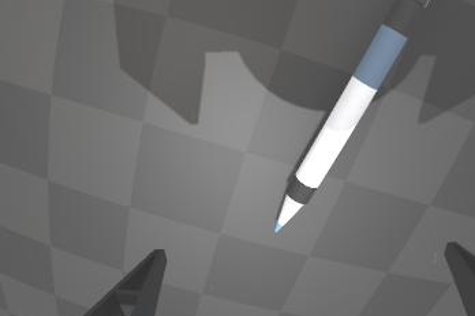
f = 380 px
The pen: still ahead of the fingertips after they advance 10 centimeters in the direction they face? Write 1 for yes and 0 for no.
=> 0
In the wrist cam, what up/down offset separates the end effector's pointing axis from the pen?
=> 3.7 centimeters up
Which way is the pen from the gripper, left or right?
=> Right
